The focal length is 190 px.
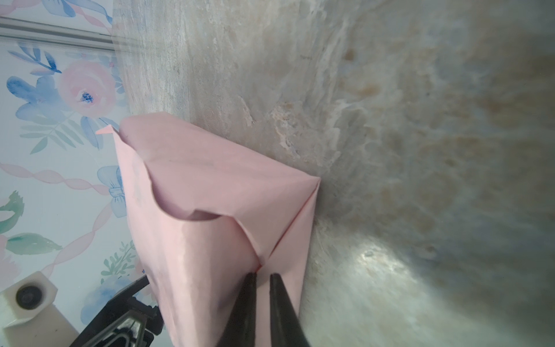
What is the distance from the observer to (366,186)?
91 millimetres

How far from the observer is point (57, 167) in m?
0.49

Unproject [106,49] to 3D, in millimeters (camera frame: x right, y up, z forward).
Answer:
(-447, 333, 557)

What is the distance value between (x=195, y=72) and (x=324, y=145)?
0.16m

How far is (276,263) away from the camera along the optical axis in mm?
98

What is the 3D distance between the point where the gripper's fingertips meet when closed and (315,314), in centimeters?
7.0

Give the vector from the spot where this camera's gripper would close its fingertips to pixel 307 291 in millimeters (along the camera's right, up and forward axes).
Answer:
(33, -27, 42)

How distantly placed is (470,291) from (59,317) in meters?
0.31

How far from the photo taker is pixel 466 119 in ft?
0.21

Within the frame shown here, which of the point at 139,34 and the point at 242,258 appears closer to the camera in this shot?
the point at 242,258

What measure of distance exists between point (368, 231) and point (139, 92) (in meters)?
0.46

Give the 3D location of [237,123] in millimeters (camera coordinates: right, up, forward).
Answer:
(-21, 38, 160)

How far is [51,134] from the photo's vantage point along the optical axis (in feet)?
1.60

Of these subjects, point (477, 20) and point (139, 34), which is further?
point (139, 34)

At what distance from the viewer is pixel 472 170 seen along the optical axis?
64mm

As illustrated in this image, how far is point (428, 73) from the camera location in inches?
2.66

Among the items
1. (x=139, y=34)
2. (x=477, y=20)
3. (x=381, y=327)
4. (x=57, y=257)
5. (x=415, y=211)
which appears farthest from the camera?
(x=57, y=257)

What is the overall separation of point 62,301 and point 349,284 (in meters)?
0.69

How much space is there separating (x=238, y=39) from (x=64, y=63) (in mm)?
655

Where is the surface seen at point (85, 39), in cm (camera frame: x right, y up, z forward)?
(-47.3, 33.6, 51.9)

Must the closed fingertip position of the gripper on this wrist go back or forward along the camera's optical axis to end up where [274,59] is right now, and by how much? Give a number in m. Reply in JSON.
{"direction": "forward", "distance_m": 0.023}

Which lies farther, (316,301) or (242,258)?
(316,301)

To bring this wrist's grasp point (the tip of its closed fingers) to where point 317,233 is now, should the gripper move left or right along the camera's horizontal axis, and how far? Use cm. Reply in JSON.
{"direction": "right", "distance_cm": 3.4}

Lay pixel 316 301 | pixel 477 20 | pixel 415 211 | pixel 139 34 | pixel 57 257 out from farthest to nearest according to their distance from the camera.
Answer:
pixel 57 257 > pixel 139 34 > pixel 316 301 > pixel 415 211 > pixel 477 20

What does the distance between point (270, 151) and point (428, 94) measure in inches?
3.48

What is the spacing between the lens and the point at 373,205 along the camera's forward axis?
0.09 metres

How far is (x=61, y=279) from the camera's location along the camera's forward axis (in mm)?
477
